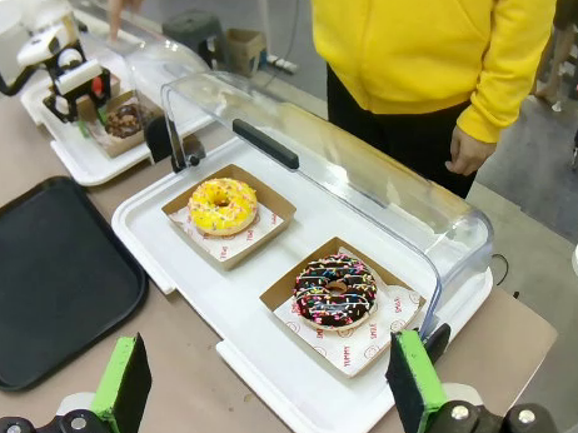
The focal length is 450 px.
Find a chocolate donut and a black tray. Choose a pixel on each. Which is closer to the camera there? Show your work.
Chocolate donut: pixel (337, 288), depth ~ 49.3 cm
Black tray: pixel (44, 275), depth ~ 57.2 cm
Depths: 49.3 < 57.2
Closer: chocolate donut
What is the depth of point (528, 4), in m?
0.541
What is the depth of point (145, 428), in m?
0.424
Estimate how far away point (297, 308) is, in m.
0.495
